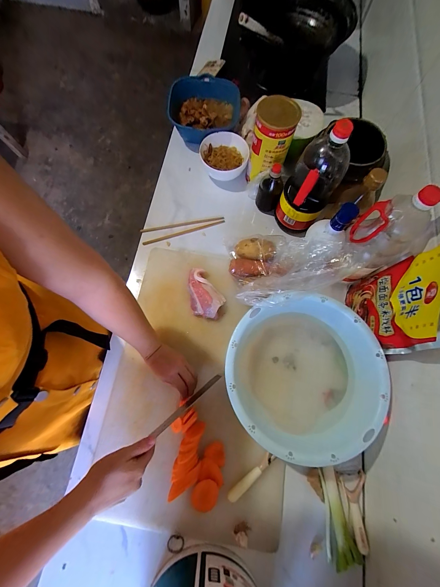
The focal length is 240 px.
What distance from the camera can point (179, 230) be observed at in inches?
26.29

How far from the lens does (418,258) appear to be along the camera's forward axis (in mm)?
448

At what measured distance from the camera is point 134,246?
1424 mm

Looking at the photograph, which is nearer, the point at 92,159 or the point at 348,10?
the point at 348,10

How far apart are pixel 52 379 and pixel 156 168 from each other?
1.48 m

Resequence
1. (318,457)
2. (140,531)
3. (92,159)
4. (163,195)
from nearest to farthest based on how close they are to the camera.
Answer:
(318,457) < (140,531) < (163,195) < (92,159)

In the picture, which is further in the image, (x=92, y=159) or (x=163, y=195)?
(x=92, y=159)

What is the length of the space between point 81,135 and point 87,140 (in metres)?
0.04

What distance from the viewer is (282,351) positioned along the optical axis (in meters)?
0.57

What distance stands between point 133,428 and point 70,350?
0.24 m

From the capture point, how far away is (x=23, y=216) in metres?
0.24

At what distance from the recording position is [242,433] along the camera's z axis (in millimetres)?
509

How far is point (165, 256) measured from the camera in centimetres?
63.1

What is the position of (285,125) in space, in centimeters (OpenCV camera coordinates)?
(14.7, -37.9, 53.1)

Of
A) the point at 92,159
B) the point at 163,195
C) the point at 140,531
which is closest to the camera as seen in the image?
the point at 140,531

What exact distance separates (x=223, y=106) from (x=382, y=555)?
3.820 ft

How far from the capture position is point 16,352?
0.23 metres

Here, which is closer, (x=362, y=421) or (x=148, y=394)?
(x=362, y=421)

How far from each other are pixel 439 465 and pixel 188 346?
48.6cm

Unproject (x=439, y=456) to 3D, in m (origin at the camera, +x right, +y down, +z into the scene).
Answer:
(0.341, 0.253, 0.367)

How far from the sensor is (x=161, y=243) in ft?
2.15

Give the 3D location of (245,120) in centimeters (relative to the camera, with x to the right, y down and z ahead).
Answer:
(8.0, -55.0, 75.0)

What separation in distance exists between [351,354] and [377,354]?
46mm
